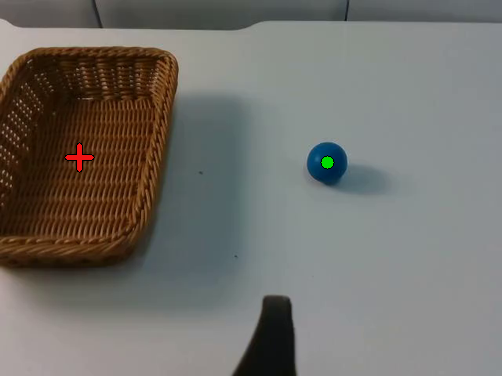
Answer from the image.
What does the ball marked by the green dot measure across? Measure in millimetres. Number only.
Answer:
44
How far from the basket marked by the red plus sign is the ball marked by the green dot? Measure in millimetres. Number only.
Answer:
277
